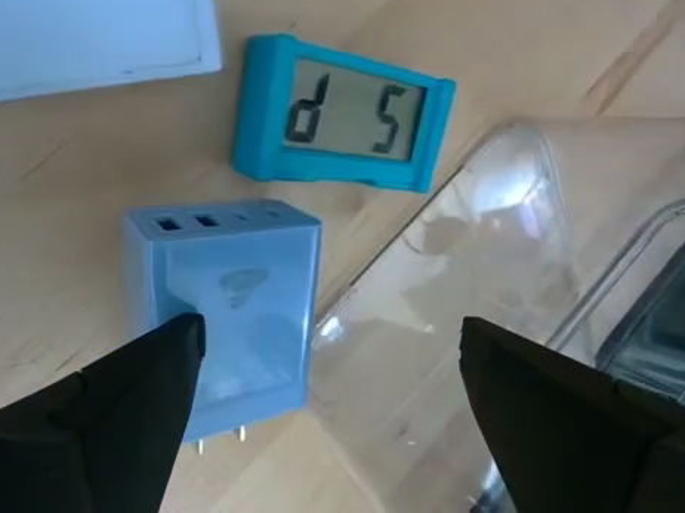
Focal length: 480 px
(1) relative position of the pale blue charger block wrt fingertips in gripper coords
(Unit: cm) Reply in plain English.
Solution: 2.3 centimetres to the left, 0.5 centimetres up and 0.1 centimetres forward from the fingertips.
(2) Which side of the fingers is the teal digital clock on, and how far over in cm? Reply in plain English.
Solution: Roughly 0.7 centimetres to the right for the teal digital clock.
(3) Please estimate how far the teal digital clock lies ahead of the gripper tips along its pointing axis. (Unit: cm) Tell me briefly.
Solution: Still 3.8 centimetres.
